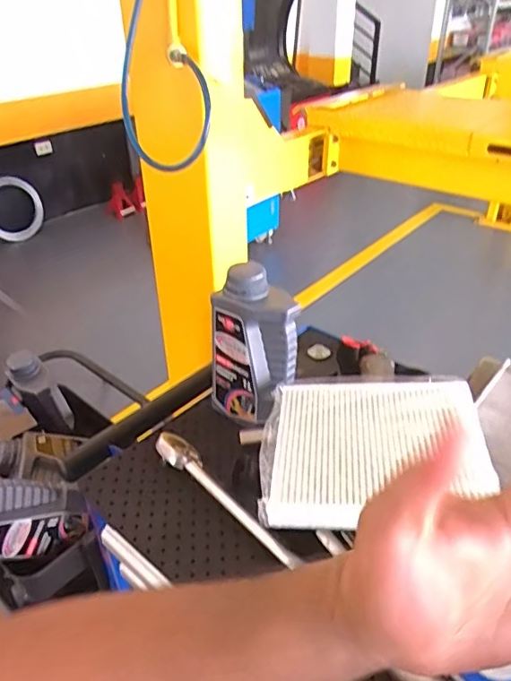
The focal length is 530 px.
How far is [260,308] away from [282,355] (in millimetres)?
63

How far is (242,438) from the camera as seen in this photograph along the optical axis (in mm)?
658

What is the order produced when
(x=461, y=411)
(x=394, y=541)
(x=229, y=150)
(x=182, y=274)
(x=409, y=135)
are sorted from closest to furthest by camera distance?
1. (x=394, y=541)
2. (x=461, y=411)
3. (x=229, y=150)
4. (x=409, y=135)
5. (x=182, y=274)

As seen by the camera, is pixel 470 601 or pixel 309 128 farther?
pixel 309 128

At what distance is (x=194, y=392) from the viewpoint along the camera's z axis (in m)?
0.819

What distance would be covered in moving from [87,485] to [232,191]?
830mm

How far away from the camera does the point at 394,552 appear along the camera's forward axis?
21.7 centimetres

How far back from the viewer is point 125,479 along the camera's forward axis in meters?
0.633

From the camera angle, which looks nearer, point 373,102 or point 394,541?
point 394,541

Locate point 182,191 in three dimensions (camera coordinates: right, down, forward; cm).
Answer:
(-21.2, -43.3, 154.9)

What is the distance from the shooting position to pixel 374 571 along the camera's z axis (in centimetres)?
22.1

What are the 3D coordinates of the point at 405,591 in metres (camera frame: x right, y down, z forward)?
(0.062, 0.103, 0.219)

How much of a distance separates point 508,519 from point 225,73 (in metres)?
0.977

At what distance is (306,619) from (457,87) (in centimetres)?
261.0

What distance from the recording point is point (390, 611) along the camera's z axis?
0.720 ft

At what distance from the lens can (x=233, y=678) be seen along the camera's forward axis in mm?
252

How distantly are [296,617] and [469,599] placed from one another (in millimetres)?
79

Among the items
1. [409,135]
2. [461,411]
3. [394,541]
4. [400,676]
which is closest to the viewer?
[394,541]

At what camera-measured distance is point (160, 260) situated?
5.903ft

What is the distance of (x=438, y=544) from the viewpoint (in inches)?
8.64

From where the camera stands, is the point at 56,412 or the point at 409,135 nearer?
the point at 56,412

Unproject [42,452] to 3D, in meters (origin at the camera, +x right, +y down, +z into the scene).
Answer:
(-0.345, 0.183, 0.865)

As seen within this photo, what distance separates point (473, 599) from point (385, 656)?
5.0 cm
